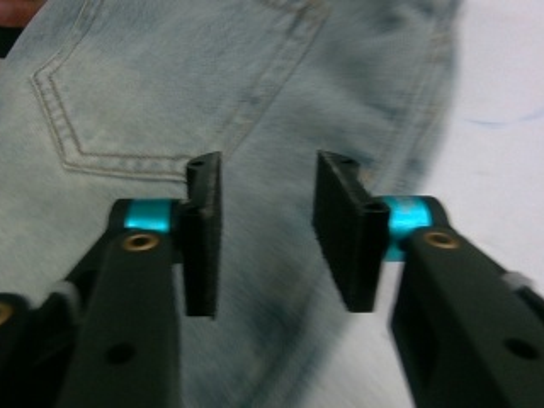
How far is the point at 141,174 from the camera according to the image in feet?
0.48

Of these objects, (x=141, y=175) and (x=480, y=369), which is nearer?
(x=480, y=369)

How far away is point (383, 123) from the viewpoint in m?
0.15

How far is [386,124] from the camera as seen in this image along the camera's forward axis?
0.507 feet

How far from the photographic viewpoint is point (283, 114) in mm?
159

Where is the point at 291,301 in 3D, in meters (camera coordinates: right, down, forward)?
(0.006, 0.032, 0.121)

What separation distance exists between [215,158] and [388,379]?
0.09 metres

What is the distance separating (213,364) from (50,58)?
169mm

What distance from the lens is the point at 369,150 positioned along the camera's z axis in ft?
0.50

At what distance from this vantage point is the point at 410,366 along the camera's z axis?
7.5cm

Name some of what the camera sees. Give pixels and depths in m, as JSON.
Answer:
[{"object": "denim", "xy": [136, 102], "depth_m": 0.164}]

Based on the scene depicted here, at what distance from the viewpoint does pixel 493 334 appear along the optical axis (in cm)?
5.7

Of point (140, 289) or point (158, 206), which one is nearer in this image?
point (140, 289)

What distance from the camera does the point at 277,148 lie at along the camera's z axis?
15.2cm

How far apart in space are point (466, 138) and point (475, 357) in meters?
0.14

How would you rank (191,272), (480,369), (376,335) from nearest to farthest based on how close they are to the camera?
1. (480,369)
2. (191,272)
3. (376,335)

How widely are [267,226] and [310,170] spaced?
0.095 feet

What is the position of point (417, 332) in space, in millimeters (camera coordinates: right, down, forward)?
(27, 24, 72)
